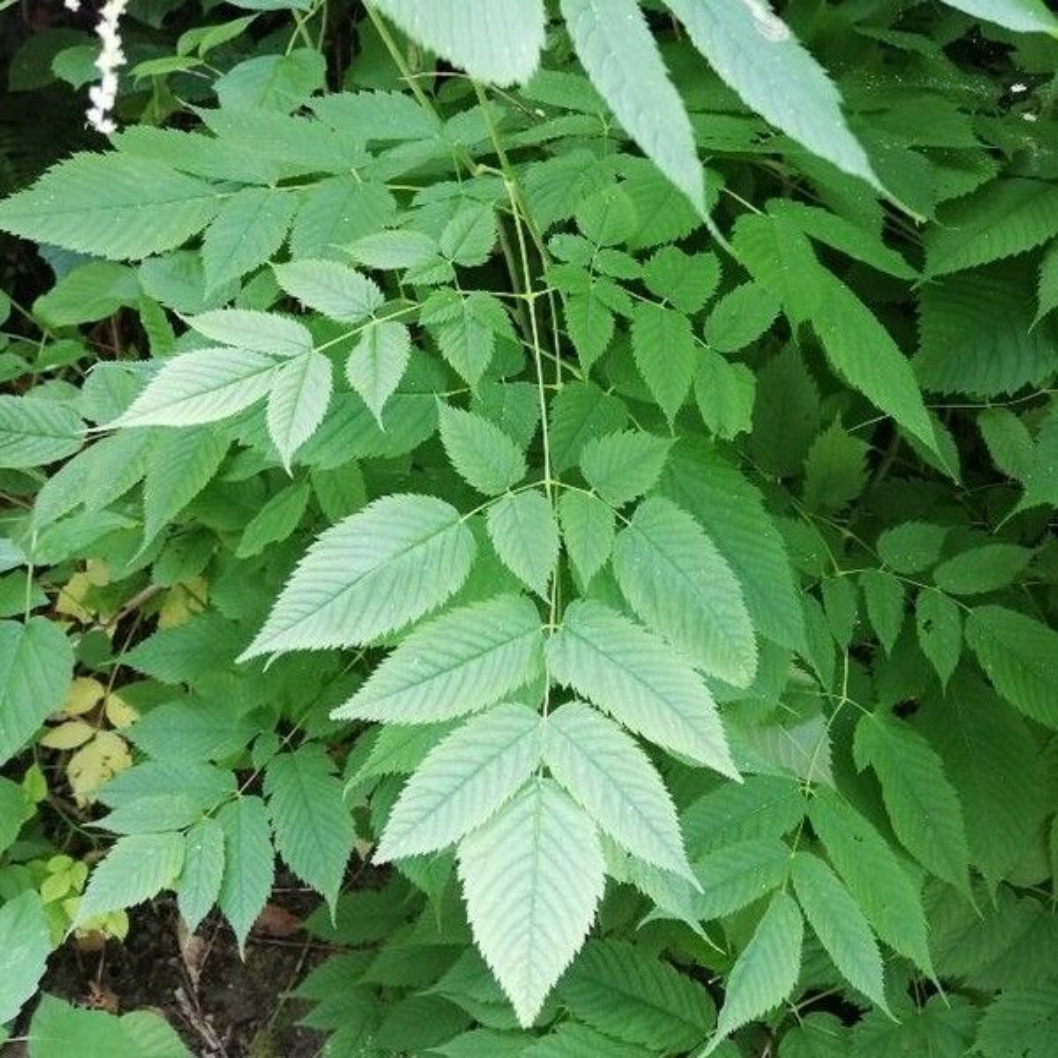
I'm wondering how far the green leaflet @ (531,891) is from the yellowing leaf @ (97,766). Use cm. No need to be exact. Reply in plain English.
I get 46 cm.

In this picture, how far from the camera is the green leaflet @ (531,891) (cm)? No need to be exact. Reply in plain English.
54 cm, roughly.

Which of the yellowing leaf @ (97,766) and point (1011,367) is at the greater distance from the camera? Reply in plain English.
the yellowing leaf @ (97,766)

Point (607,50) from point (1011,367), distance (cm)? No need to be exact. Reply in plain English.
29 cm

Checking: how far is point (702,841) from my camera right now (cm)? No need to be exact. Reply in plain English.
65 cm.

